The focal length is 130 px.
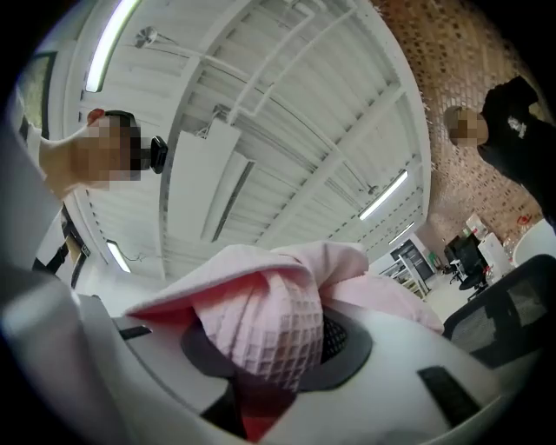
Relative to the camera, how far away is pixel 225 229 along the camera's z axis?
2.234 m

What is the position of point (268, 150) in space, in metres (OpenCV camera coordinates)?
(-0.136, -0.889, 1.464)

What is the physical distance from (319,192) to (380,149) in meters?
1.309

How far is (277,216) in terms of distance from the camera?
7.508 feet

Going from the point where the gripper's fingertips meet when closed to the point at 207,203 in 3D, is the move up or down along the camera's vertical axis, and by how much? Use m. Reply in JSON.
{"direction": "up", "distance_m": 0.287}

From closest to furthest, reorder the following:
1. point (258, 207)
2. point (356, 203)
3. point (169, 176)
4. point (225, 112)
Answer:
point (225, 112) < point (169, 176) < point (258, 207) < point (356, 203)

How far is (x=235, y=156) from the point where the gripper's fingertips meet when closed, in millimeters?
1303

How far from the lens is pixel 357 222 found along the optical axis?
9.386 ft

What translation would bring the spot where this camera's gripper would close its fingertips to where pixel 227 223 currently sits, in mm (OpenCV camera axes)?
(-903, -53, 2047)

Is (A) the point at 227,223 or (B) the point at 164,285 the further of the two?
(B) the point at 164,285

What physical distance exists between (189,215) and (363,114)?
2.640 metres

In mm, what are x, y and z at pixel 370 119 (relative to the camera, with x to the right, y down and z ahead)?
(1139, -1316, 1186)

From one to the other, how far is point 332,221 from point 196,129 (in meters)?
2.885

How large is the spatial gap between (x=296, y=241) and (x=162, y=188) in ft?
8.984

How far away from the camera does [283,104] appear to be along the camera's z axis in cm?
111.0

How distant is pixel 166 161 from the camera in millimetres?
1159

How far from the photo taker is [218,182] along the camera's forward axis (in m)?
1.252

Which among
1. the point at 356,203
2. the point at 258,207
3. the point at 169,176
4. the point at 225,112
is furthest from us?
the point at 356,203

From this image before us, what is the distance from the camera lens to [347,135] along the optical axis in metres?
1.434

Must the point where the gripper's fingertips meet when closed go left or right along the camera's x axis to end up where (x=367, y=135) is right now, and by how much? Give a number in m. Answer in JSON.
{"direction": "right", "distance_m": 1.299}

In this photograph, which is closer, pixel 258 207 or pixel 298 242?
pixel 258 207

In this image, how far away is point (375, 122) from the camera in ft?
3.919

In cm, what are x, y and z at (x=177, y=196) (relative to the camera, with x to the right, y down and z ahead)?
(-115.3, -30.4, 123.6)

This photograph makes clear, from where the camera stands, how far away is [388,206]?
3.004 m

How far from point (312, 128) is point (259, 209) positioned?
1.394 meters

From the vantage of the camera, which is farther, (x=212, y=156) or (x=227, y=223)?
(x=227, y=223)

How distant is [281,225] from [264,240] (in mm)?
506
